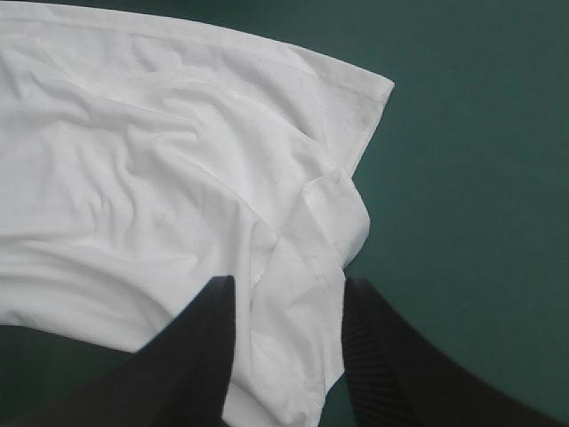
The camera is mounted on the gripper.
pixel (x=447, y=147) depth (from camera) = 0.37 m
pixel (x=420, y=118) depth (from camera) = 0.38 m
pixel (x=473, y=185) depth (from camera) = 0.36 m
